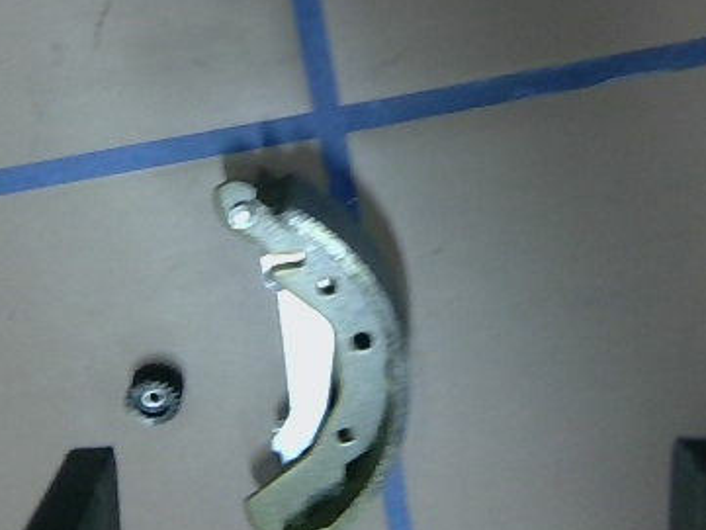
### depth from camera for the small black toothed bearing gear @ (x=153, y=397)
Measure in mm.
The estimated depth of the small black toothed bearing gear @ (x=153, y=397) from the camera is 351 mm.

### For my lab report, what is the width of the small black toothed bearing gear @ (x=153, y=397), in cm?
For the small black toothed bearing gear @ (x=153, y=397), the width is 2.1 cm.

